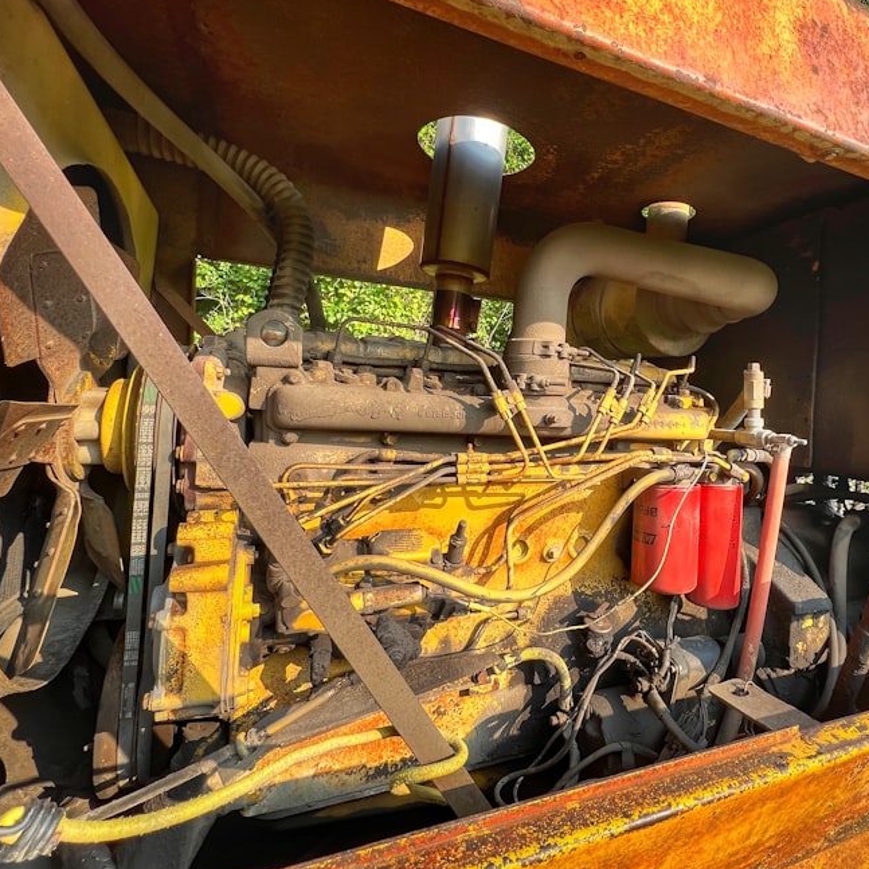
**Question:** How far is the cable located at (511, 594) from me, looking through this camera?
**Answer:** Approximately 91.6 centimeters

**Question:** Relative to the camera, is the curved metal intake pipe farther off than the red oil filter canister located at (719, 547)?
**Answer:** Yep

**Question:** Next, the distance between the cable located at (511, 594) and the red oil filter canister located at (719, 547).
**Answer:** Approximately 37.6 centimeters

